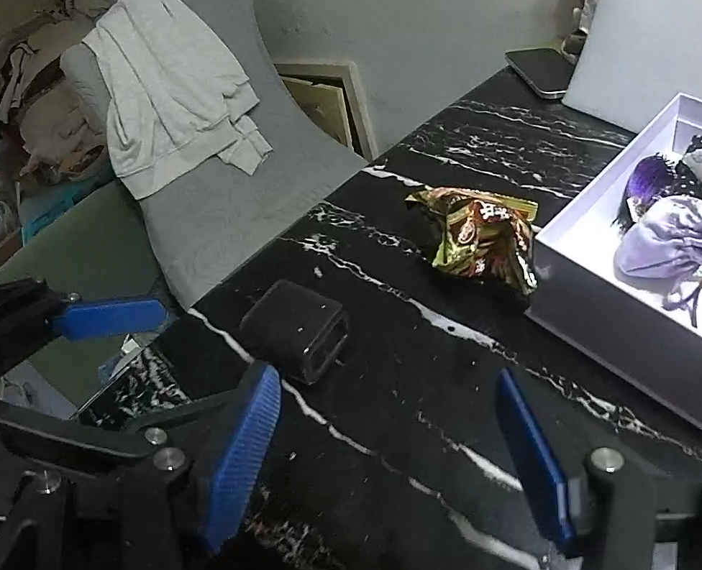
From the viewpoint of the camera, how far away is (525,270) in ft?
0.668

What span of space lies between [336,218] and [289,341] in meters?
0.142

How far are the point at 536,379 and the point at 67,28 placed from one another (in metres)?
2.485

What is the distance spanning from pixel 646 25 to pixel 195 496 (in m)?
0.441

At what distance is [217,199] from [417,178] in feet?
1.970

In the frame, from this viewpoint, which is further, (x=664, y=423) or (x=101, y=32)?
(x=101, y=32)

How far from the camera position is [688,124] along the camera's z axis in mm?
256

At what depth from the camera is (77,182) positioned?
60.79 inches

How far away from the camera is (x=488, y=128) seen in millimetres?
378

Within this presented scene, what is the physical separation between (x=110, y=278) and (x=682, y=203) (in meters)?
1.030

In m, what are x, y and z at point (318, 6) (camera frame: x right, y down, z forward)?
(-0.078, -0.585, 0.801)

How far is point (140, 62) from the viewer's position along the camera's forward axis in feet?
2.338

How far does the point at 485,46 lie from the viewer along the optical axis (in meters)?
0.614

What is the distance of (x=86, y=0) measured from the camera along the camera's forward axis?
1.637 metres

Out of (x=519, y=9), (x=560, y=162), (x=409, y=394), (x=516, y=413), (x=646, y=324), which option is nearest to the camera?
(x=516, y=413)

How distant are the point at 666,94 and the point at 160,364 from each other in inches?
17.59

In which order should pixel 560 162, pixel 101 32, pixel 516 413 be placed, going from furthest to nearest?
pixel 101 32 → pixel 560 162 → pixel 516 413

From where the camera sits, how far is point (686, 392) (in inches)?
5.96

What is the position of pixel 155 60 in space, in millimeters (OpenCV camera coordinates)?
(-394, -431, 729)

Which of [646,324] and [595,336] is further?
[595,336]

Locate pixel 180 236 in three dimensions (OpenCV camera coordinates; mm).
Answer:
(-332, -89, 815)

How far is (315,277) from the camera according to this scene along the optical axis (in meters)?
0.296

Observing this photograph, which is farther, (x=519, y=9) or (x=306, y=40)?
(x=306, y=40)
